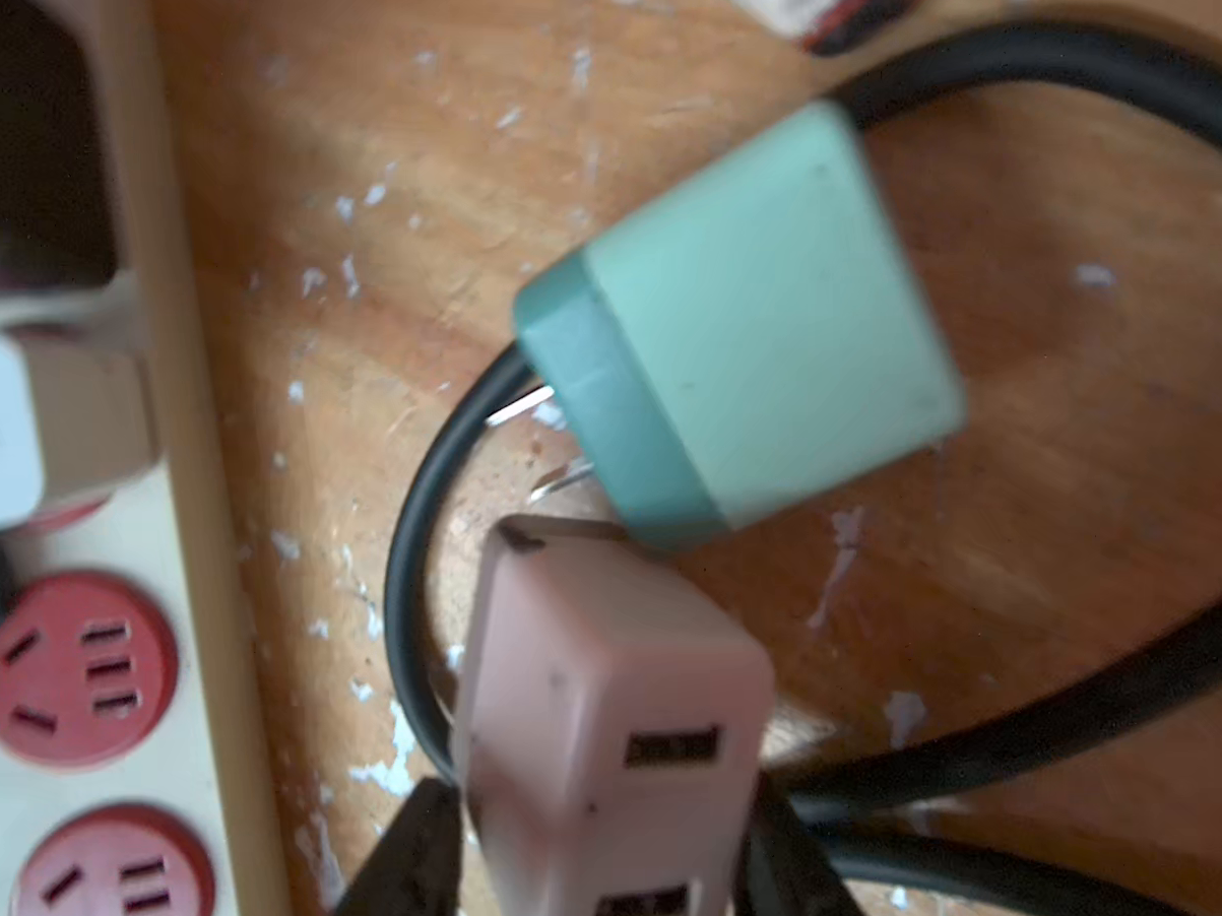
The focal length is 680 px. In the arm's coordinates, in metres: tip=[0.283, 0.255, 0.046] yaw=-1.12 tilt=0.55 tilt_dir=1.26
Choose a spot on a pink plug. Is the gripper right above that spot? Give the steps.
Pink plug: pixel (609, 727)
Going straight down, the gripper lands at: (597, 813)
Offset right in the picture ~ 0.009 m
Offset up in the picture ~ 0.022 m
Picture right, in the arm's axes = (cos(yaw), sin(yaw)) = (cos(-1.12), sin(-1.12)) = (0.436, -0.900)
Picture up, in the arm's axes = (-sin(yaw), cos(yaw)) = (0.900, 0.436)
Move = offset right * picture right + offset up * picture up = 0.009 * (0.436, -0.900) + 0.022 * (0.900, 0.436) = (0.024, 0.001) m
Goal = tip + move = (0.283, 0.255) + (0.024, 0.001) = (0.307, 0.256) m
Length of the move = sqrt(0.024**2 + 0.001**2) = 0.024 m
Lined up (within 0.02 m)? 0.024 >= 0.02, so no
